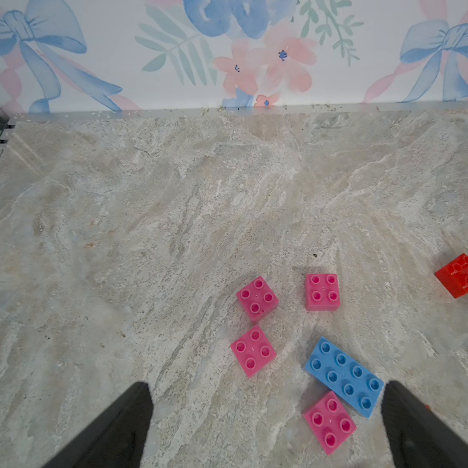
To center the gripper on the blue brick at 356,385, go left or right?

Looks like right.

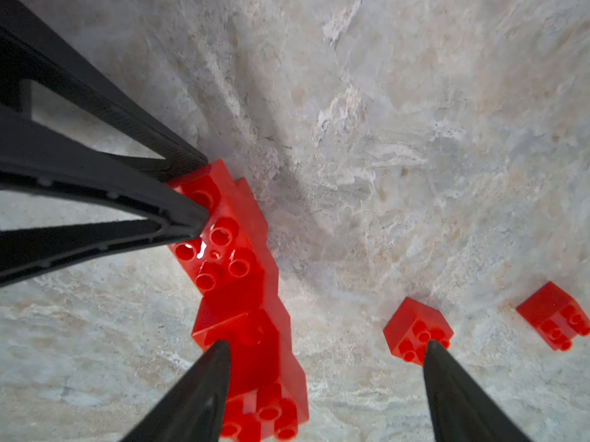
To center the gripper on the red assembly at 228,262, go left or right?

Looks like left.

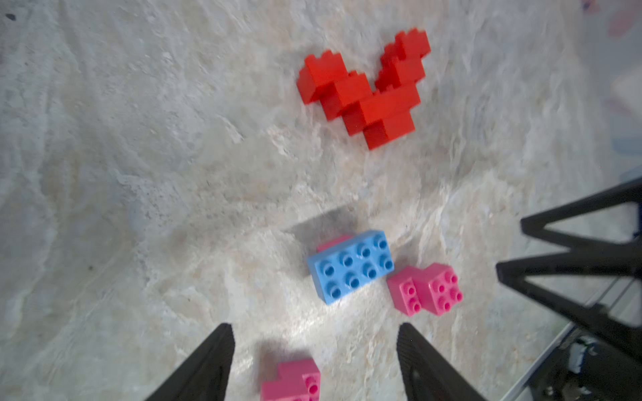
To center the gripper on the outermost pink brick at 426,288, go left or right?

Looks like right.

